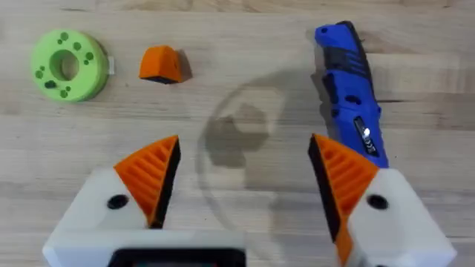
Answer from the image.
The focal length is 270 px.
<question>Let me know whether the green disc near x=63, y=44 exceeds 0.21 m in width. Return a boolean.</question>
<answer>False</answer>
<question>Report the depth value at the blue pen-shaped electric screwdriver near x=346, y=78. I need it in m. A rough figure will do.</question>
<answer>Estimated at 0.30 m.</answer>
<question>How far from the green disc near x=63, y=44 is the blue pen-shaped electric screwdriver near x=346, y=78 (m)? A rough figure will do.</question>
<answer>0.34 m or so.</answer>
